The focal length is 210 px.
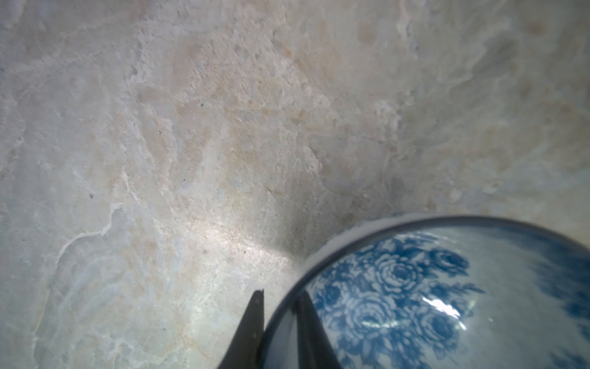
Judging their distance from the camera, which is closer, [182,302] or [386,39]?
[386,39]

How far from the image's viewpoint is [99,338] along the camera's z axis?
15.2 cm

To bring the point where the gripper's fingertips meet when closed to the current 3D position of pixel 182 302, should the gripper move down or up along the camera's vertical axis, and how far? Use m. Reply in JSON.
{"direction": "down", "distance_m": 0.023}

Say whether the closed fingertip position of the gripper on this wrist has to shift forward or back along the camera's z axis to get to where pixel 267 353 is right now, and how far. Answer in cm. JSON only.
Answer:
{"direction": "back", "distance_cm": 1.8}

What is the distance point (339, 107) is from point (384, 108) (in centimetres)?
2.2

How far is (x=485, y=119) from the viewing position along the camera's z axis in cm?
9.7

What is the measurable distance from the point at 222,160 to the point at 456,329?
15.7cm

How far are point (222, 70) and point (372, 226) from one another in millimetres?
111

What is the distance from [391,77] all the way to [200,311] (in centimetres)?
17.0

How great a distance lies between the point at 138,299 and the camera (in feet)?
0.462

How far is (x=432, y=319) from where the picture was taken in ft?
0.386

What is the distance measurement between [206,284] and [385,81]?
14.8cm

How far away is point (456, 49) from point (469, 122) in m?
0.031

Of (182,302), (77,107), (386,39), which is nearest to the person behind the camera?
(386,39)

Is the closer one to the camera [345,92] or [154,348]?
[345,92]

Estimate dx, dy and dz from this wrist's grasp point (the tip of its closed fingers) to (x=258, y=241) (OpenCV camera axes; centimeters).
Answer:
(-1.1, -1.9, 2.8)

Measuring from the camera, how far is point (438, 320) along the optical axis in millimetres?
117

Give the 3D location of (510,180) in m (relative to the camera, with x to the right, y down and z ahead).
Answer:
(0.114, -0.002, 0.102)

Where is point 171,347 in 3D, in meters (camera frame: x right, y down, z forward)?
(-0.076, 0.108, 0.147)

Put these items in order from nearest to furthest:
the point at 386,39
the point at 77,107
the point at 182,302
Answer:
the point at 386,39 < the point at 77,107 < the point at 182,302

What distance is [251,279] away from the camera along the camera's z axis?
12.8 cm

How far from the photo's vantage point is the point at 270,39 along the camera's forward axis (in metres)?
0.100

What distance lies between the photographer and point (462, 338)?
11.3 cm

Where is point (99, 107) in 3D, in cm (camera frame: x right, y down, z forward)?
(-10.0, -4.1, 11.5)

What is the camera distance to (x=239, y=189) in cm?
11.7

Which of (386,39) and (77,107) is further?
(77,107)

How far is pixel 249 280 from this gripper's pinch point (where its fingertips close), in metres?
0.039
